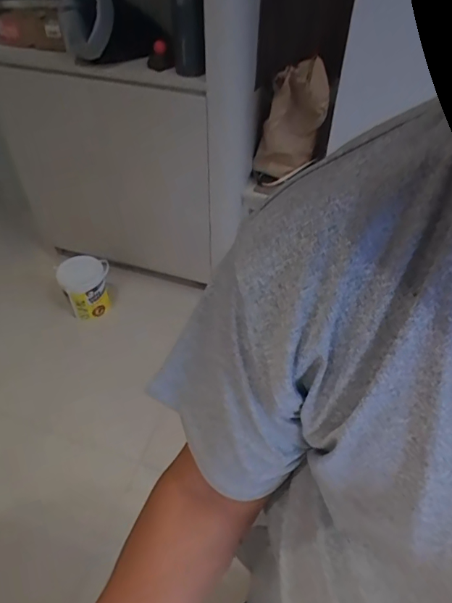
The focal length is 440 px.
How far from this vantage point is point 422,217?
188mm

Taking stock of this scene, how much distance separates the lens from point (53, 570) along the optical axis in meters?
1.34

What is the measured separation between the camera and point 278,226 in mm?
220

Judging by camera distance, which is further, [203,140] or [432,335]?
[203,140]

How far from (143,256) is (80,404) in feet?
2.51

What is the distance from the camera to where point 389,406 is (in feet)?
0.68

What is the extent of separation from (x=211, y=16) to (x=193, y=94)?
0.19 metres

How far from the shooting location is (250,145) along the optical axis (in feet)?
4.71

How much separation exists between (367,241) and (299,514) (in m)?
0.26

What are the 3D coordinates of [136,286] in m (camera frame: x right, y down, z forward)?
(-0.387, -0.064, 1.896)

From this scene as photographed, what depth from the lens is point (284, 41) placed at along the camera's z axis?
52.14 inches

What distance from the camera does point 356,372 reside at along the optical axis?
0.683 ft

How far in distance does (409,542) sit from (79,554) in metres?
1.44

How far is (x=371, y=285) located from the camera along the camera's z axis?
0.662ft

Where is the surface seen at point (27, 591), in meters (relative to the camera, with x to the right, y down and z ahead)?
(-0.587, 0.854, 1.294)

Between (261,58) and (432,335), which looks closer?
(432,335)

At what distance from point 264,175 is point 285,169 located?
0.242ft

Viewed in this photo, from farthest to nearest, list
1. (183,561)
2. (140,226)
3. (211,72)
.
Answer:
(140,226)
(211,72)
(183,561)

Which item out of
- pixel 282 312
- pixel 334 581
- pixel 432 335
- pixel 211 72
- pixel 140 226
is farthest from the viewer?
pixel 140 226

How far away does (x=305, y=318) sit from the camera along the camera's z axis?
21.0 cm

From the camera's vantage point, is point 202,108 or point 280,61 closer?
point 202,108

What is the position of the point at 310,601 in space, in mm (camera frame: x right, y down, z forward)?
(63, 224, 328)

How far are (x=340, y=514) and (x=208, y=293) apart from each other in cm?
17.9
